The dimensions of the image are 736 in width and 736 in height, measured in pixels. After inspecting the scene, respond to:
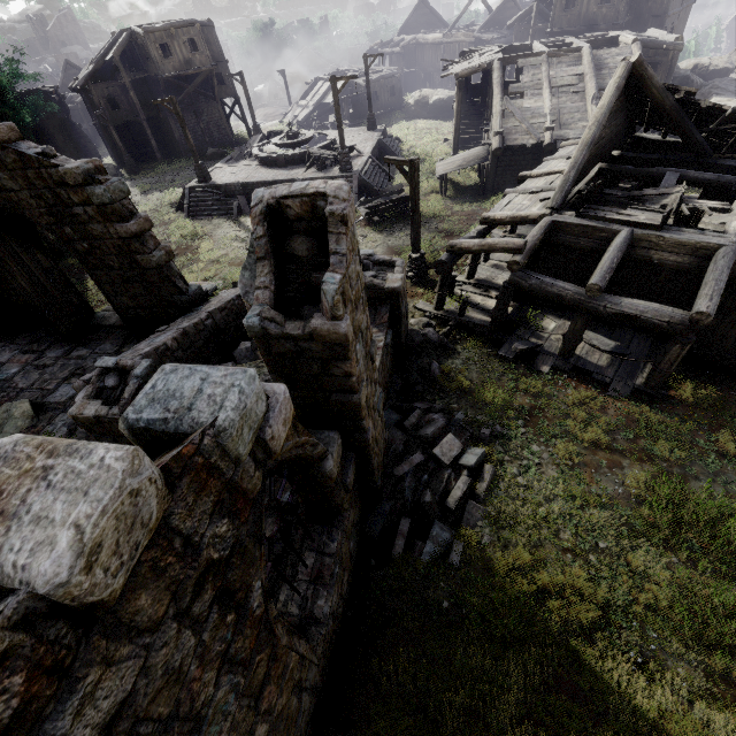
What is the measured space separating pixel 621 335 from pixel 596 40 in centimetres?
2154

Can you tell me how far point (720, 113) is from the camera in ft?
39.8

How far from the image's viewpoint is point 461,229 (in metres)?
18.7

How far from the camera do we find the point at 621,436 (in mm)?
8977

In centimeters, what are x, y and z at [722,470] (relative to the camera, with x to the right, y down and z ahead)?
(796, 231, 826)

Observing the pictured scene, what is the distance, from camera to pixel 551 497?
7793mm

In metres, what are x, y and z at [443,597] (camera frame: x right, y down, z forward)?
(1.33, 4.06, 6.52)

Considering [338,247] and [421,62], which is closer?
[338,247]

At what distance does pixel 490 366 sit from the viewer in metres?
11.6

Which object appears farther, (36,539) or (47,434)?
(47,434)

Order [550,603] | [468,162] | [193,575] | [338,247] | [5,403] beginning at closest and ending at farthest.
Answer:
[193,575] < [338,247] < [550,603] < [5,403] < [468,162]

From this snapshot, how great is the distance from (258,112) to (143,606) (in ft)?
221

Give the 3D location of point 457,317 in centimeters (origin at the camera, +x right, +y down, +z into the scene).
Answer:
(321, -180, 1325)

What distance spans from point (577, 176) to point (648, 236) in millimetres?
3110

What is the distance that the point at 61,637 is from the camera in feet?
4.95

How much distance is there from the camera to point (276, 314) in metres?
4.71

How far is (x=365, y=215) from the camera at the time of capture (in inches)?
793

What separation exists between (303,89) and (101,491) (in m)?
93.7

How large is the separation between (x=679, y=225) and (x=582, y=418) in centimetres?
632

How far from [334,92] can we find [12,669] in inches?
987

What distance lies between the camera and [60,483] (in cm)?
167

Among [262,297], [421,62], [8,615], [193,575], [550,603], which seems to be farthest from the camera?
[421,62]

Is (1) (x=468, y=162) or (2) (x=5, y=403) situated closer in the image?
(2) (x=5, y=403)
